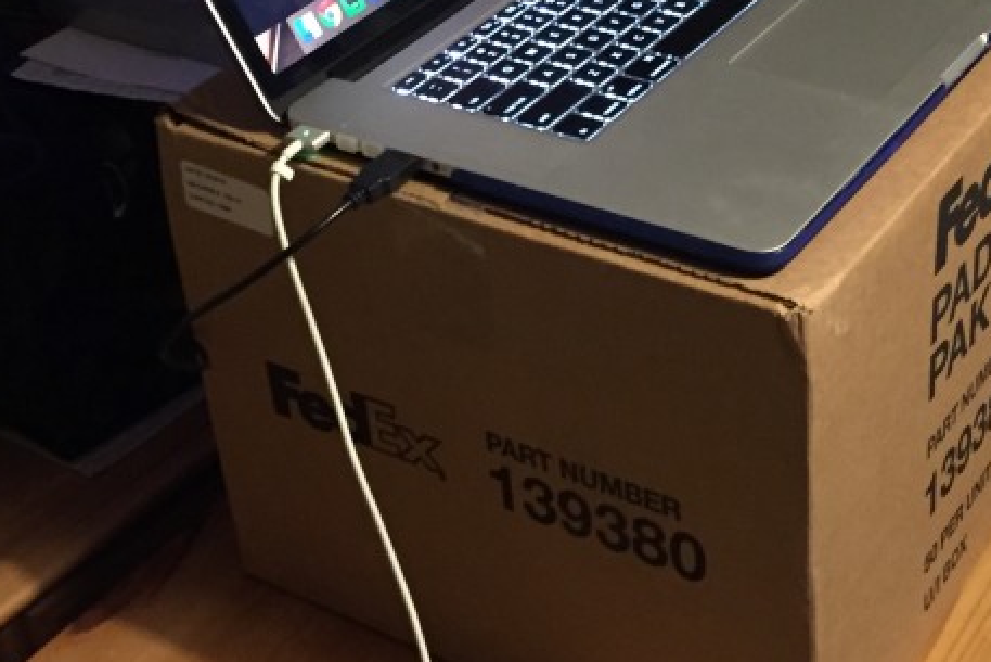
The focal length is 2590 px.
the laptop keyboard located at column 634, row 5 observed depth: 113 cm.
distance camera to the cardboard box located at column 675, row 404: 100 cm.
